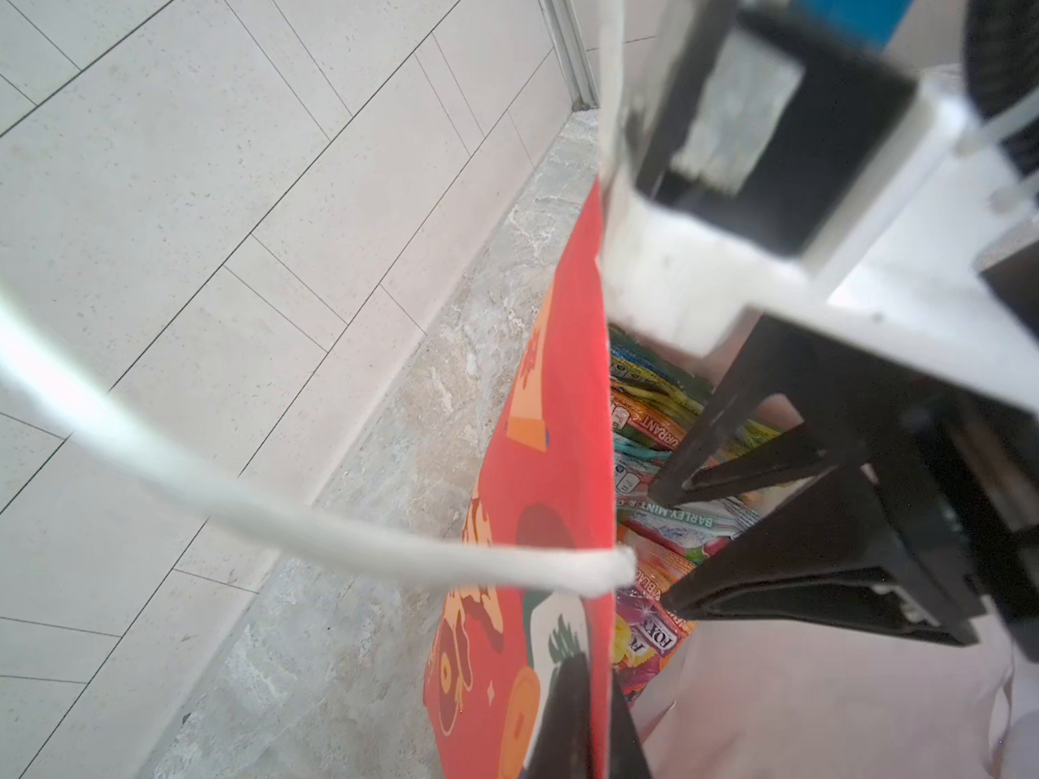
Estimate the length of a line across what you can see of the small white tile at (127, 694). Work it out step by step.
True size ≈ 8.0 cm
Endpoints: (98, 673), (170, 725)
Size in the image = √((170 − 98)² + (725 − 673)²) = 89 px
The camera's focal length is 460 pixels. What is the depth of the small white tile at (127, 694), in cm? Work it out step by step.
Distance from the camera = focal length × true size / size in the image = 460 × 8.0 / 89 = 41.3 cm
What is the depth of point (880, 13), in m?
0.065
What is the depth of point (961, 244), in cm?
8.6
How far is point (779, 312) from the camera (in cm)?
7.9
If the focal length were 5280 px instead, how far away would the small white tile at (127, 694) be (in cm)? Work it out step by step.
Distance from the camera = focal length × true size / size in the image = 5280 × 8.0 / 89 = 474.6 cm
